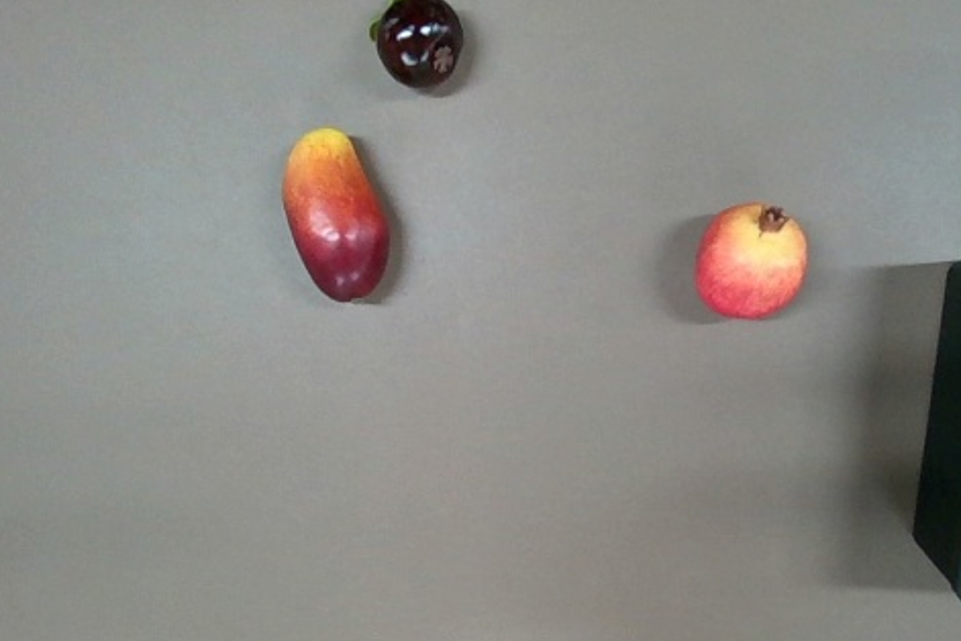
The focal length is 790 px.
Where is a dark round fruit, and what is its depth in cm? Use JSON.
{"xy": [419, 37], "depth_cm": 53.4}
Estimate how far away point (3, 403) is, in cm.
63.7
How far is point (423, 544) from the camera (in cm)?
64.3
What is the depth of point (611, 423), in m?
0.62
